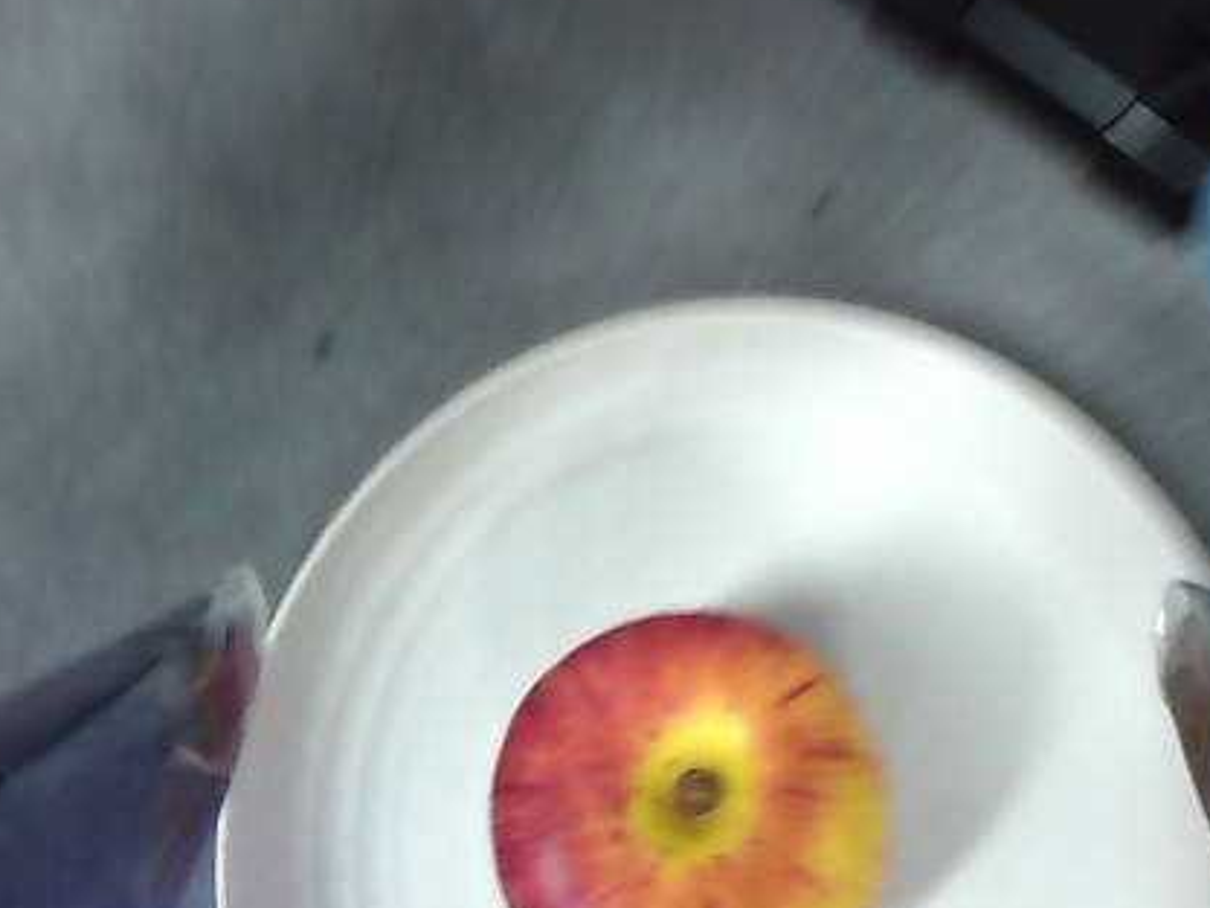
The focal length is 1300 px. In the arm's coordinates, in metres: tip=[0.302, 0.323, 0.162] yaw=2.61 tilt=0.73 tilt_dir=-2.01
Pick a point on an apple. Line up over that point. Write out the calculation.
Apple: at (686, 799)
Where the gripper would land: (751, 704)
Error right in the picture ≈ -0.010 m
Error up in the picture ≈ -0.015 m
Picture right, in the arm's axes = (cos(yaw), sin(yaw)) = (cos(2.61), sin(2.61)) = (-0.862, 0.507)
Picture up, in the arm's axes = (-sin(yaw), cos(yaw)) = (-0.507, -0.862)
Move = error right * picture right + error up * picture up = -0.010 * (-0.862, 0.507) + (-0.015) * (-0.507, -0.862) = (0.016, 0.008) m
Goal = tip + move = (0.302, 0.323) + (0.016, 0.008) = (0.318, 0.331) m
Length of the move = sqrt(0.016^2 + 0.008^2) = 0.018 m
Lined up to begin with (within 0.02 m)? 0.018 < 0.02, so yes
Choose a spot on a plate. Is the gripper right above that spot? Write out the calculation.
Plate: at (842, 474)
Where the gripper would land: (751, 704)
Error right in the picture ≈ 0.018 m
Error up in the picture ≈ 0.052 m
Picture right, in the arm's axes = (cos(yaw), sin(yaw)) = (cos(2.61), sin(2.61)) = (-0.862, 0.507)
Picture up, in the arm's axes = (-sin(yaw), cos(yaw)) = (-0.507, -0.862)
Move = error right * picture right + error up * picture up = 0.018 * (-0.862, 0.507) + 0.052 * (-0.507, -0.862) = (-0.042, -0.036) m
Goal = tip + move = (0.302, 0.323) + (-0.042, -0.036) = (0.260, 0.287) m
Length of the move = sqrt((-0.042)^2 + (-0.036)^2) = 0.055 m
Lined up (within 0.02 m)? 0.055 >= 0.02, so no
